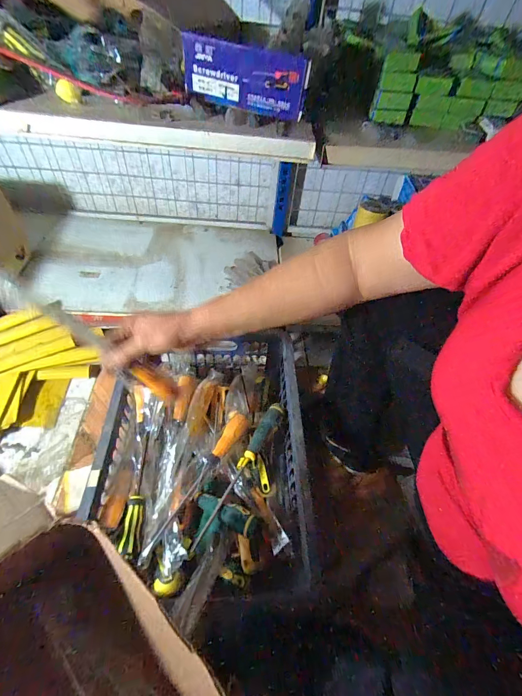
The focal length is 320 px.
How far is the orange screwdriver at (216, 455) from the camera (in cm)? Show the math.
Edge pixels: (243, 415), (143, 566)
True size across the line of sight ≈ 27.8 cm
Size in the image = √((243 − 143)² + (566 − 415)²) = 181 px
Distance from the camera = focal length × true size / size in the image = 320 × 27.8 / 181 = 49.1 cm
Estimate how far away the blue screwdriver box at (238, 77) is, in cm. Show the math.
Edge pixels: (184, 66), (305, 90)
True size across the line of sight ≈ 17.0 cm
Size in the image = √((305 − 184)² + (90 − 66)²) = 123 px
Distance from the camera = focal length × true size / size in the image = 320 × 17.0 / 123 = 44.2 cm
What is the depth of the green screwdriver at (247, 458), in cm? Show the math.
Edge pixels: (282, 408), (189, 550)
True size across the line of sight ≈ 26.8 cm
Size in the image = √((282 − 189)² + (550 − 408)²) = 170 px
Distance from the camera = focal length × true size / size in the image = 320 × 26.8 / 170 = 50.4 cm
